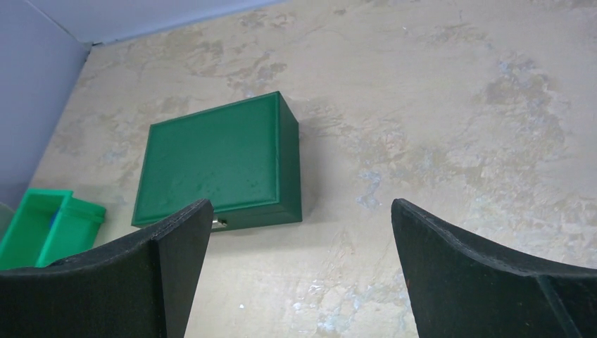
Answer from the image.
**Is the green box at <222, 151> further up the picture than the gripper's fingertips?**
Yes.

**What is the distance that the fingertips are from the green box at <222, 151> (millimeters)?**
300 mm.

